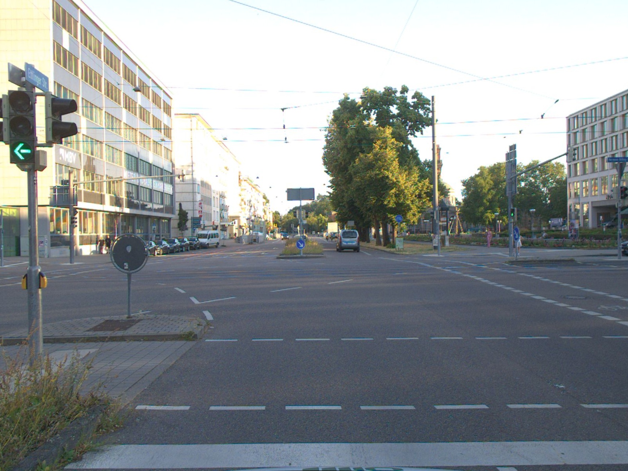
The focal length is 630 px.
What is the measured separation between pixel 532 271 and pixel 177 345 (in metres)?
16.3

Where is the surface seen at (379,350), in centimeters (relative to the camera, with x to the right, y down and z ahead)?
(91, 153, 885)

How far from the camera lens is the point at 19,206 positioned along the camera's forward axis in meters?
52.6

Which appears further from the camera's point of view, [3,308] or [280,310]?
[3,308]

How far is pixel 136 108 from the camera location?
79821 mm

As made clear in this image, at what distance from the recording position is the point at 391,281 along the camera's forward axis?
19.9 metres

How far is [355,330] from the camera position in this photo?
35.1 feet

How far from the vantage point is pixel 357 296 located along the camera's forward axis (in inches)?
620

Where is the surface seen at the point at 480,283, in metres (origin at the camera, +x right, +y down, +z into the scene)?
(4.99, 1.36, 18.96)

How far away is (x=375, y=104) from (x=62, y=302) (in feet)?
181

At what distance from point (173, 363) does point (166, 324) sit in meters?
2.85

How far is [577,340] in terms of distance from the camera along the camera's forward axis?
9547mm

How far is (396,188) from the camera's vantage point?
5647 centimetres

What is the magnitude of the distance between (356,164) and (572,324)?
53.4 m

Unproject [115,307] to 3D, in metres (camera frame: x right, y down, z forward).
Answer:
(-4.52, 1.56, 14.48)

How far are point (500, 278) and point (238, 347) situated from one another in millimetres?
12879

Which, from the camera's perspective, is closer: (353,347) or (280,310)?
(353,347)

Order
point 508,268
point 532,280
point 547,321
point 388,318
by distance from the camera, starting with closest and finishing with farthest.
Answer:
point 547,321
point 388,318
point 532,280
point 508,268

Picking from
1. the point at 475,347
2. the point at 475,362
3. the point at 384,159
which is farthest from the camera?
the point at 384,159

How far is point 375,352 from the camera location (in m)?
8.72

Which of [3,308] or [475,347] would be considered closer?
[475,347]

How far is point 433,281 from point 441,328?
8.85 m

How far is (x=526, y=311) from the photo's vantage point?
12915 millimetres
